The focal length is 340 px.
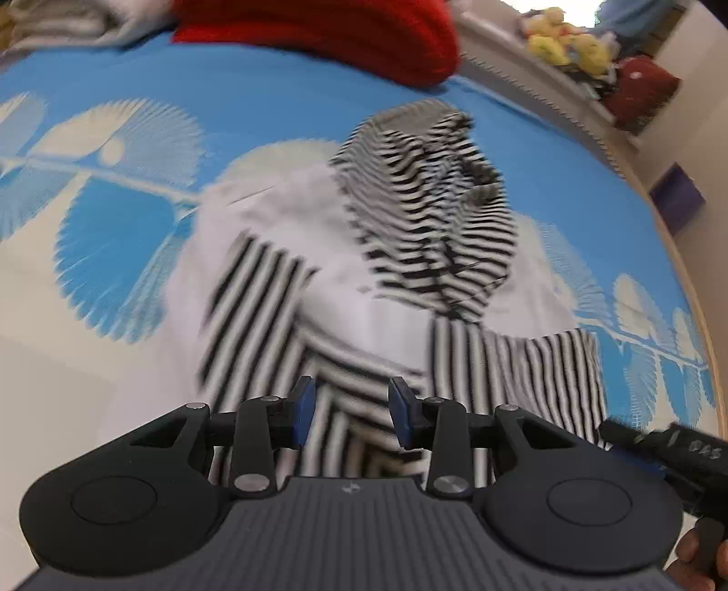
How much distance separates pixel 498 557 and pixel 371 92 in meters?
0.62

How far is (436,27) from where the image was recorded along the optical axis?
0.45m

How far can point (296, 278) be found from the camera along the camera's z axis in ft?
0.92

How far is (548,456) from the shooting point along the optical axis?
0.06 metres

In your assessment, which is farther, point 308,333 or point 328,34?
point 328,34

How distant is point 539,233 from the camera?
17.60 inches

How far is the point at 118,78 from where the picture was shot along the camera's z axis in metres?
0.35

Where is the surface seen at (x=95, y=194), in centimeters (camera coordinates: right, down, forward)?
(-26.1, -11.2, 25.7)

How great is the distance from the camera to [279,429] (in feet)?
0.30

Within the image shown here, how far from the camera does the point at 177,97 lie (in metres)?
0.36

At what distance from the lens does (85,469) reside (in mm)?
51

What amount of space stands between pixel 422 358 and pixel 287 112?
36.1cm

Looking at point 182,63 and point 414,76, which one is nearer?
point 182,63

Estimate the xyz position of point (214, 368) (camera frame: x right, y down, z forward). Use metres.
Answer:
(-0.097, 0.044, 0.221)

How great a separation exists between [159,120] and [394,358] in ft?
1.29

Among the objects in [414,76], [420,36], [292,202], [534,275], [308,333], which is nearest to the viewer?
[308,333]

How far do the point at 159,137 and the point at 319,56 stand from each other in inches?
15.54

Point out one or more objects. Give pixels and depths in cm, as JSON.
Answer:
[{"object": "folded red garment", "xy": [327, 31], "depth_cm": 47.3}, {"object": "small white hoodie", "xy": [364, 291], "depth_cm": 29.3}]
